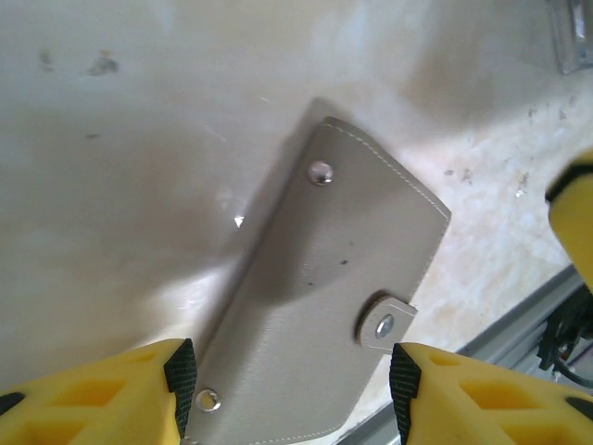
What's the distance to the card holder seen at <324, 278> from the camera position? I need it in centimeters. 11.6 cm.
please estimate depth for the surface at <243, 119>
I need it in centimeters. 9.5 cm.
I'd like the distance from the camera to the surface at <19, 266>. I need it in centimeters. 7.7 cm.
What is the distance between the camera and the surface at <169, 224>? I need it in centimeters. 9.3 cm.
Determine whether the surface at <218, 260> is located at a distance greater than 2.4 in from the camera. Yes.
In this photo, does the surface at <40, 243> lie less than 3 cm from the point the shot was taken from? No.
